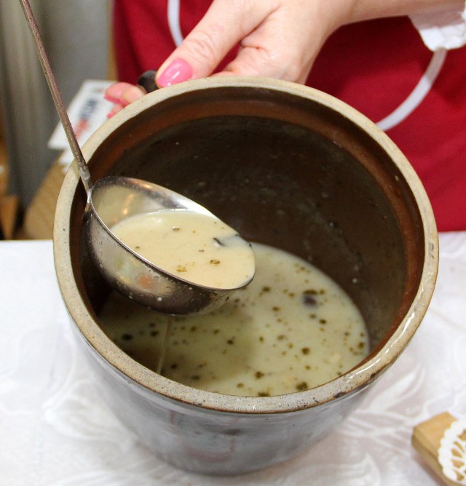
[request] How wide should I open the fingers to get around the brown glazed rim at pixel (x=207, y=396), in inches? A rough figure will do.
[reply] 7 inches
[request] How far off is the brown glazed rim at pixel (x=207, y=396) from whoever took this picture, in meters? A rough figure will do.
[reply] 0.41 meters
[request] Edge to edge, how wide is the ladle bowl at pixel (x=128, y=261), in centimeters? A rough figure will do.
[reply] 9 centimeters
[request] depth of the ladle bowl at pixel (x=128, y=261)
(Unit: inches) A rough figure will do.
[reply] 19 inches
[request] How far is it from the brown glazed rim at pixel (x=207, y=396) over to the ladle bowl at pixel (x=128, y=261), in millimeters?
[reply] 101 millimeters
